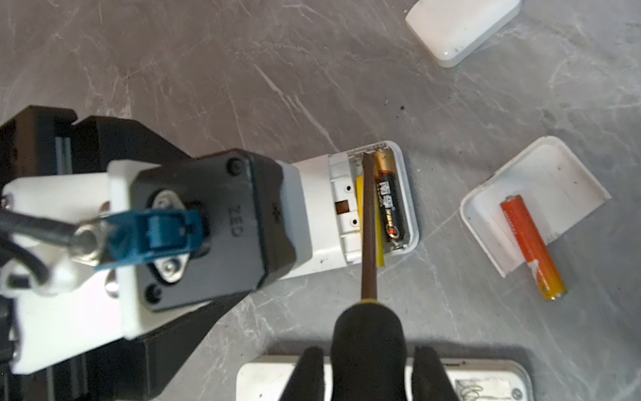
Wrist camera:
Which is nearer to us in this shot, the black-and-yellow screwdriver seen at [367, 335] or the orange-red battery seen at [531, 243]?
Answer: The black-and-yellow screwdriver is the nearer one.
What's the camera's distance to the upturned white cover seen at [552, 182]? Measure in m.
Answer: Around 0.173 metres.
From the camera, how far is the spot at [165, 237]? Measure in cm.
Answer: About 8.5 centimetres from the camera.
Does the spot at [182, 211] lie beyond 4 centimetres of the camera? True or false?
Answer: True
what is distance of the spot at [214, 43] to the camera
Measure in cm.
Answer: Approximately 27.9 centimetres.
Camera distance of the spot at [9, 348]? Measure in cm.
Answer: Looks like 13.1 centimetres.
